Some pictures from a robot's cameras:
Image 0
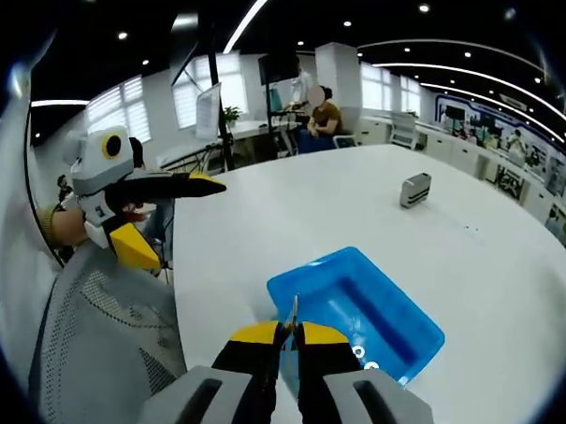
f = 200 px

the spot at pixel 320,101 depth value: 173 centimetres
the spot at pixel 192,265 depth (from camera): 30 centimetres
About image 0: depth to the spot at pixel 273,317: 22 centimetres
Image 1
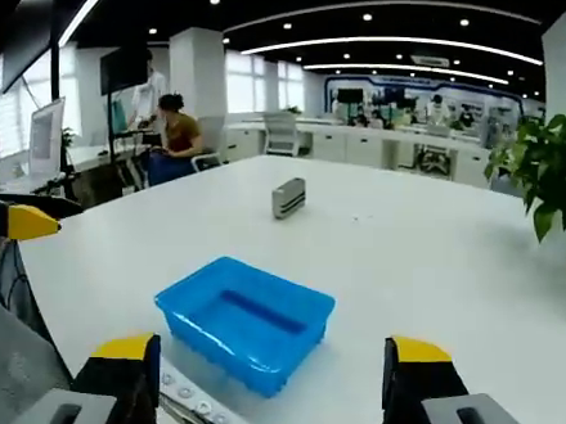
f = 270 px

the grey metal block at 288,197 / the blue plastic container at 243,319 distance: 34 centimetres
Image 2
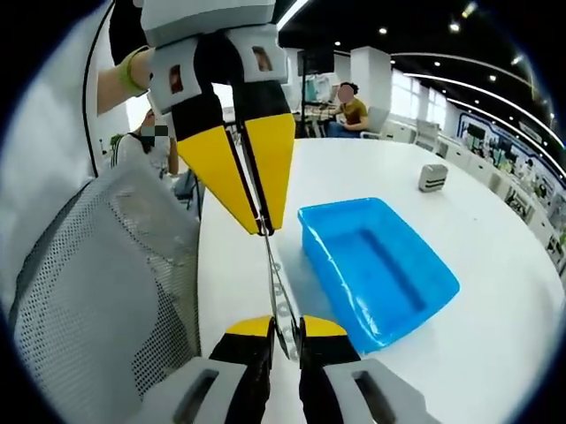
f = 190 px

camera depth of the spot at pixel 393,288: 18 centimetres
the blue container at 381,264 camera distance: 21 centimetres
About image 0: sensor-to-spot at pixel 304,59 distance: 341 centimetres
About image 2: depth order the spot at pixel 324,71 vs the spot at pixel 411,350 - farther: the spot at pixel 324,71
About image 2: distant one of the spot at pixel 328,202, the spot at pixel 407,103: the spot at pixel 407,103
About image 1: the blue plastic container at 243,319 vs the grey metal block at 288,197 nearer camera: the blue plastic container
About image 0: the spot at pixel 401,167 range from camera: 64 centimetres
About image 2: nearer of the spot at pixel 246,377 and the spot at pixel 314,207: the spot at pixel 246,377
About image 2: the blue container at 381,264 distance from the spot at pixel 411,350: 11 centimetres
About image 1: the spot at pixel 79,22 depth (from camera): 180 centimetres
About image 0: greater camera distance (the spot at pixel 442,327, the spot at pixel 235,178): the spot at pixel 235,178
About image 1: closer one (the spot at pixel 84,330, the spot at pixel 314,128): the spot at pixel 84,330
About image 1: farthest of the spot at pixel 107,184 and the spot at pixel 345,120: the spot at pixel 345,120
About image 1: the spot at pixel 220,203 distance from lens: 70 centimetres
